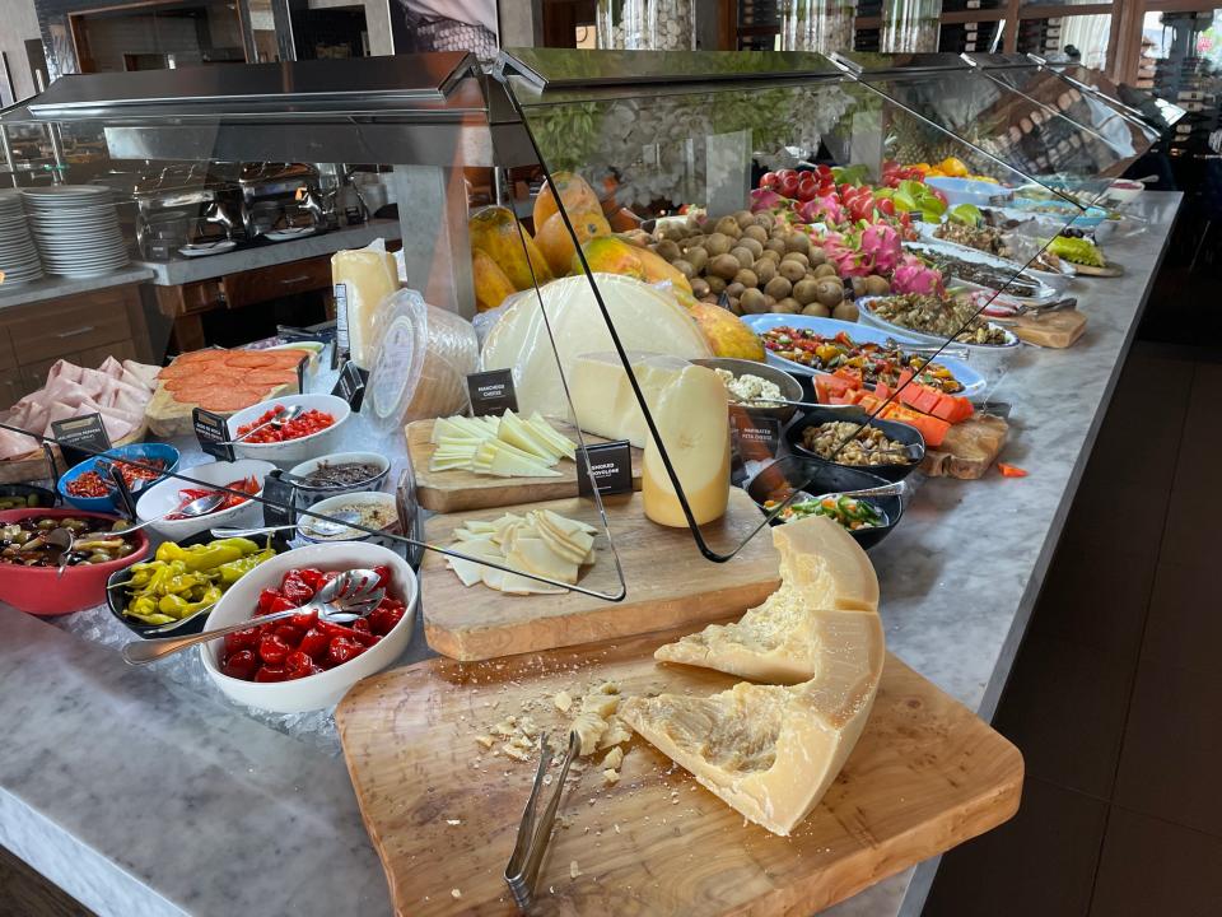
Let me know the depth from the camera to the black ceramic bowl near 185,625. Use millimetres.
1207
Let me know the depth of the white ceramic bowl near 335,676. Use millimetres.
1132
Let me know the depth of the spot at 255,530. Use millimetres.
1325
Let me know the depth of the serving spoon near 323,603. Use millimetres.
1200
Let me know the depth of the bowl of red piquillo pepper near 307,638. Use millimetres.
1168
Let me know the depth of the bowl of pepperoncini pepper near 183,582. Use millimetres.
1261
